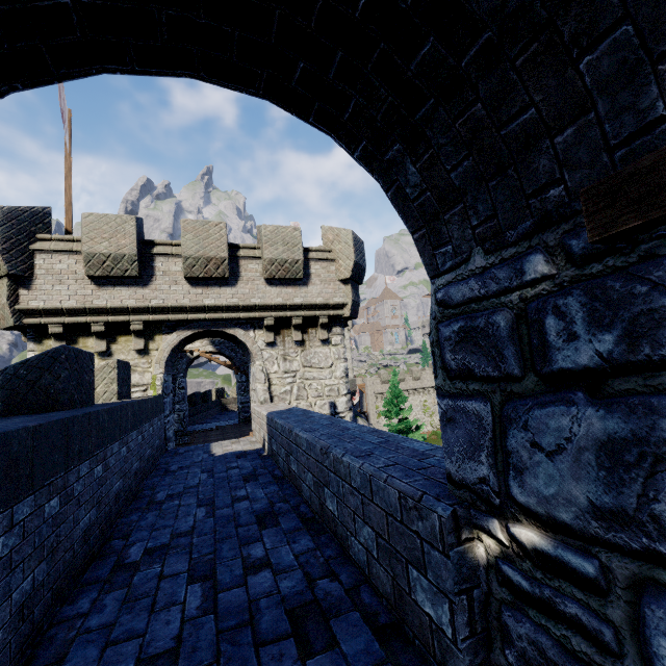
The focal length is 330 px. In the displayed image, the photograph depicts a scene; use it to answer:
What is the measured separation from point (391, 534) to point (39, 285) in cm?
1134

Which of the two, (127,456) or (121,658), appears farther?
(127,456)

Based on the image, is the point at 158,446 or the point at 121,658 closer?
the point at 121,658

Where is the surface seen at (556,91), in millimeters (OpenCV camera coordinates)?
(856, -927, 1276)

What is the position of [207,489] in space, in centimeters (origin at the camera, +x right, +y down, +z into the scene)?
(-227, 283, 602)

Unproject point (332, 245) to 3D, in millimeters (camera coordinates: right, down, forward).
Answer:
(-20, -3319, 12570)

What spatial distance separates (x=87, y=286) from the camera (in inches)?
381

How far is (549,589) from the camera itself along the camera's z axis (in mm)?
1525

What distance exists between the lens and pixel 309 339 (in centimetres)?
1223

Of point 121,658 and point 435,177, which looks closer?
point 435,177

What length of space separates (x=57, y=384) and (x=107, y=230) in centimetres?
645

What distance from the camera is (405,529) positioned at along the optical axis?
233cm

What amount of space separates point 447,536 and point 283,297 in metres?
10.3

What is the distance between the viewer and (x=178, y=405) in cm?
1739

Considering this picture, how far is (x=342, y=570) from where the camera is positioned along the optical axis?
3.19m

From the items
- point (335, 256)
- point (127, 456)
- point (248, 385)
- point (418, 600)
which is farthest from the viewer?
point (248, 385)

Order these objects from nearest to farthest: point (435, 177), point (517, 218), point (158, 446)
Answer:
point (517, 218) → point (435, 177) → point (158, 446)

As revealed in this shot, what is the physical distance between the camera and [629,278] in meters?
1.18

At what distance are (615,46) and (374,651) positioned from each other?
132 inches

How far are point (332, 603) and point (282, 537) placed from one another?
1.36m

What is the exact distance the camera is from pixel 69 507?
3375mm

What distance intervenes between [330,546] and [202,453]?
22.1 ft

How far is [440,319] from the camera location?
215 cm
